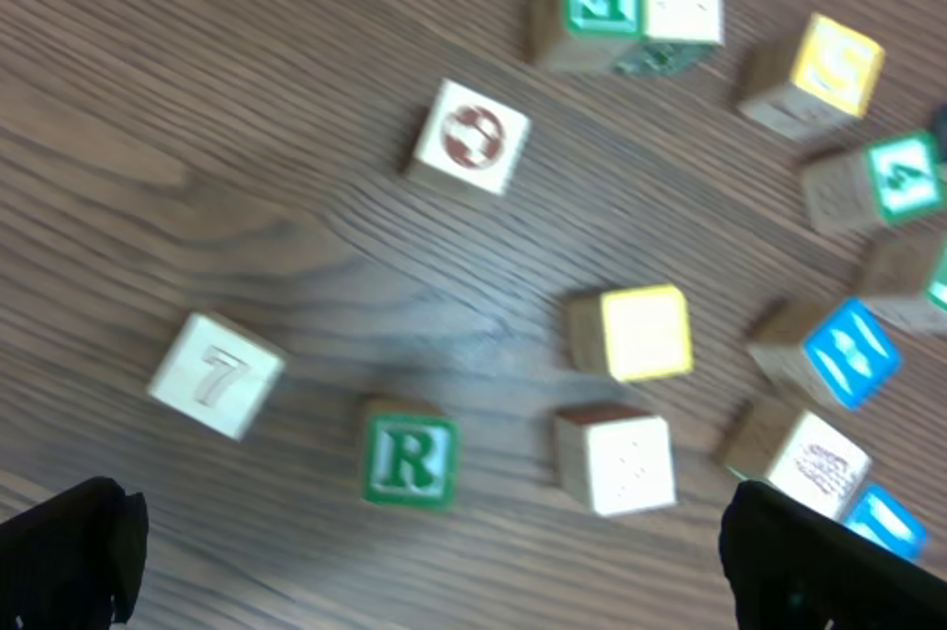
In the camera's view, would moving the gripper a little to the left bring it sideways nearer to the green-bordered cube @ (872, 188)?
no
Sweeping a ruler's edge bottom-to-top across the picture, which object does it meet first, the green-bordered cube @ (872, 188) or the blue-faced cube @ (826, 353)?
the blue-faced cube
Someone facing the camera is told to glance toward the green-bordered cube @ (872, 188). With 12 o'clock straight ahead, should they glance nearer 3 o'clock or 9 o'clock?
9 o'clock
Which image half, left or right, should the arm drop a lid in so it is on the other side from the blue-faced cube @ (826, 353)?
left
